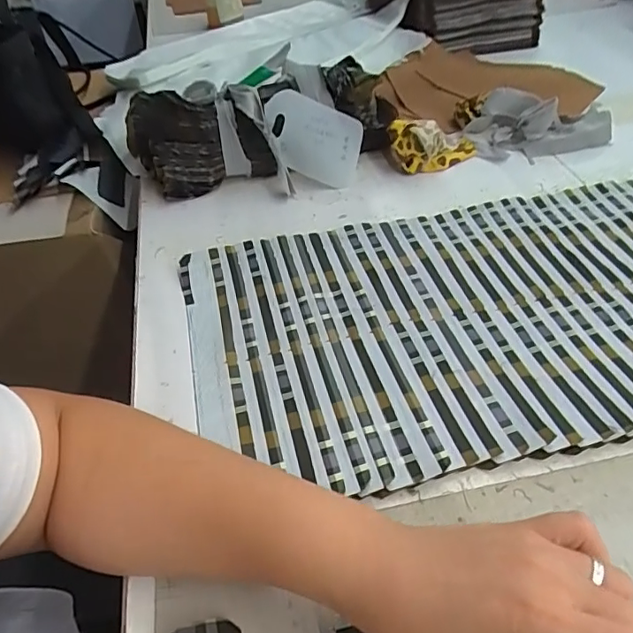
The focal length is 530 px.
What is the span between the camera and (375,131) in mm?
561

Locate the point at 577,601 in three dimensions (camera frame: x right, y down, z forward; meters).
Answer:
(0.096, 0.105, 0.195)

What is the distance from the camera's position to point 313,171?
546 millimetres

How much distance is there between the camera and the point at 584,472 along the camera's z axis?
32.9 centimetres

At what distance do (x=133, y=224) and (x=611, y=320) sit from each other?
49.9 centimetres

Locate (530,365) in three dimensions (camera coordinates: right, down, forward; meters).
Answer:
(0.155, 0.036, 0.384)

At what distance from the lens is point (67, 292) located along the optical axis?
1.979ft

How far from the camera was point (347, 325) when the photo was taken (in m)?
0.419

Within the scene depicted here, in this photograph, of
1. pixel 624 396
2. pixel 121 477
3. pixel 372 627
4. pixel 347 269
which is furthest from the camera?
pixel 347 269

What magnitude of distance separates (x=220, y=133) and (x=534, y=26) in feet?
1.532

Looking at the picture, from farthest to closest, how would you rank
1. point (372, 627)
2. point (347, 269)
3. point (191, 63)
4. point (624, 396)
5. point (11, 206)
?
point (191, 63) → point (11, 206) → point (347, 269) → point (624, 396) → point (372, 627)

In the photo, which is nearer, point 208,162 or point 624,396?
point 624,396

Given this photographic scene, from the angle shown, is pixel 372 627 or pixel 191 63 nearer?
pixel 372 627

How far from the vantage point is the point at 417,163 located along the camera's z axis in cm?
54.6

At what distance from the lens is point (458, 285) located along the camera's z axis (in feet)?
1.437

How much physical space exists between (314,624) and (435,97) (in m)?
0.587

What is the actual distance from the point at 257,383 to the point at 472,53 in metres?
0.573

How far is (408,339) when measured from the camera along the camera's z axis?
40.8 cm

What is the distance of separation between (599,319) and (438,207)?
0.197 m

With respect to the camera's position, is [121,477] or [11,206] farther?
[11,206]

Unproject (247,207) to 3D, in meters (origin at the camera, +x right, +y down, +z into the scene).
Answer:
(-0.068, -0.109, 0.529)

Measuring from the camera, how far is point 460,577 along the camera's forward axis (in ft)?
0.685

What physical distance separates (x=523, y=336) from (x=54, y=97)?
0.646 meters
